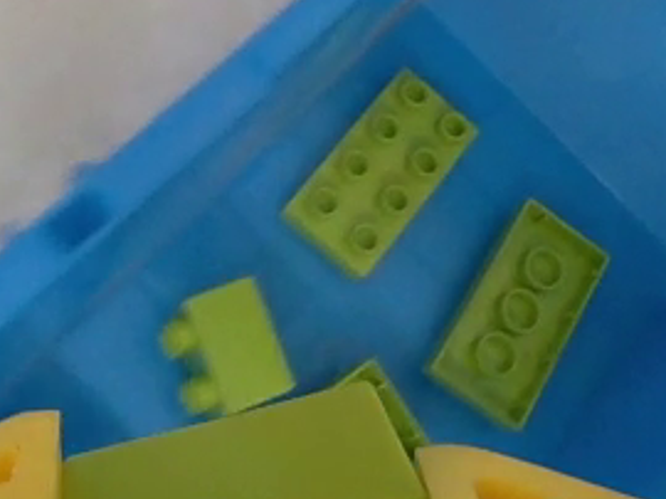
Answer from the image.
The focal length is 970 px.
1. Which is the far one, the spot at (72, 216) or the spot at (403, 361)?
the spot at (403, 361)
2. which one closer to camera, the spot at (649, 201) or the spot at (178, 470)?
the spot at (178, 470)
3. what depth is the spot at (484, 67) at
33cm
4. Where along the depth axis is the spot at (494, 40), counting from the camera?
32cm
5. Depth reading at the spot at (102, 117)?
29cm
